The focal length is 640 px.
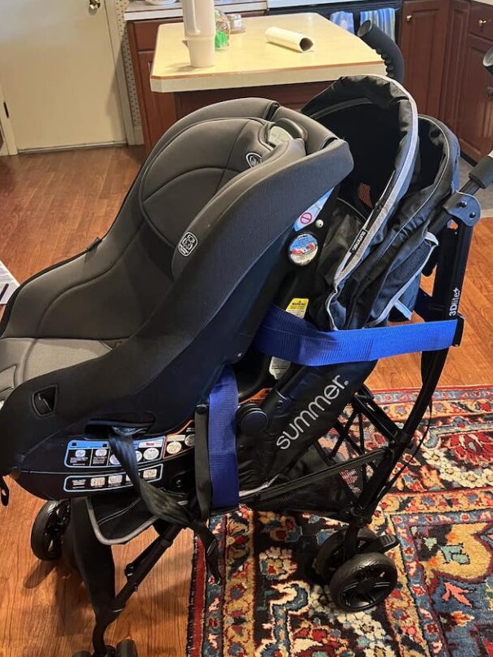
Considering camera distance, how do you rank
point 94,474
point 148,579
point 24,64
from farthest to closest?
point 24,64 > point 148,579 > point 94,474

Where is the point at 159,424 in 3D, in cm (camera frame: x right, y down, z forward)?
(-14, 16, 103)

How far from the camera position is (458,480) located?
1673 mm

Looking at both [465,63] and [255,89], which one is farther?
[465,63]

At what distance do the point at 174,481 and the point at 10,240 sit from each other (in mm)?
2420

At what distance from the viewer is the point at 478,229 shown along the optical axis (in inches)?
117

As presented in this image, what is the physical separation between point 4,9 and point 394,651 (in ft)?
14.5

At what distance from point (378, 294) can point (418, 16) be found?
11.1ft

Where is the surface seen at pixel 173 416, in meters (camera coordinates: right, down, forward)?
(-0.12, 0.14, 1.02)

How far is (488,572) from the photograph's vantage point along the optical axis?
1446 mm

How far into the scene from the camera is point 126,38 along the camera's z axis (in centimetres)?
427

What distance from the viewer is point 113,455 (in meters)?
1.02

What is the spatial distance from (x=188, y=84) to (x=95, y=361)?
50.7 inches

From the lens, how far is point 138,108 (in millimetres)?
4454

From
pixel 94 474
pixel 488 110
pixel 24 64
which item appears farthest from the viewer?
pixel 24 64

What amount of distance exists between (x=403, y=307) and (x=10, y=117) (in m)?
4.18

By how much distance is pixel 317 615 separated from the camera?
1381 mm

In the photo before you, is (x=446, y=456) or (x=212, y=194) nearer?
(x=212, y=194)

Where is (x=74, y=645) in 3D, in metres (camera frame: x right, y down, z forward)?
(-0.36, 0.67, 1.35)

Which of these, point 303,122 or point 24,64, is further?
point 24,64

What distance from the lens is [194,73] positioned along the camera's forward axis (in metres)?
1.96

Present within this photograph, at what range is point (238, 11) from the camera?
3.77 m

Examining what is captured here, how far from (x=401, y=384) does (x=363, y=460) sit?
888mm
